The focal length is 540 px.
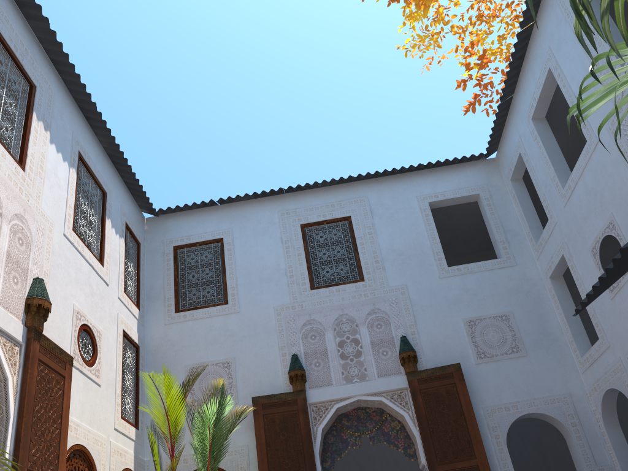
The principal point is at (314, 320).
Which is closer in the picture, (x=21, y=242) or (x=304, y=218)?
(x=21, y=242)

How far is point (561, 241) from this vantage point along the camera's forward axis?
5.51 m

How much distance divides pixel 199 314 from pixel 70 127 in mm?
2354

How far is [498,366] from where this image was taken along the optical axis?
5.72 m

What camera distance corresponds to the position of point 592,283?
16.6 ft

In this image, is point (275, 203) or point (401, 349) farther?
point (275, 203)

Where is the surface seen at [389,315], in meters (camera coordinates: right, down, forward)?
(0.85, -0.05, 6.10)

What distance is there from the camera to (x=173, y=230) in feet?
22.7

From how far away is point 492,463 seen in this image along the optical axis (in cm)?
528

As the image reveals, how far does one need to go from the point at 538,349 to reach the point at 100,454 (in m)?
4.47

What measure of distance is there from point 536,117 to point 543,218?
2976 mm

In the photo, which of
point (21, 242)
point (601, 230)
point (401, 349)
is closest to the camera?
point (21, 242)

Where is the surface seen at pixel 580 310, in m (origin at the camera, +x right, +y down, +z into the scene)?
(1.94, -0.08, 3.91)

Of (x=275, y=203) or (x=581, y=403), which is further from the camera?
(x=275, y=203)

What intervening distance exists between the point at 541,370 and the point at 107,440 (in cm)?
436

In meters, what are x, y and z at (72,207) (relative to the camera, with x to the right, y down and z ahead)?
(-2.19, -1.02, 4.87)

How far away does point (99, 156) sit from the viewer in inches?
227

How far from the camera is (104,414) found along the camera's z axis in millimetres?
4843

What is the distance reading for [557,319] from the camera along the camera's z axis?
5894 millimetres

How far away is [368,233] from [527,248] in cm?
187

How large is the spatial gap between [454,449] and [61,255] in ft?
13.2

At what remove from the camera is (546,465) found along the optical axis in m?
7.41

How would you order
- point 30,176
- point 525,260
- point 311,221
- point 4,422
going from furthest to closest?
point 311,221
point 525,260
point 30,176
point 4,422
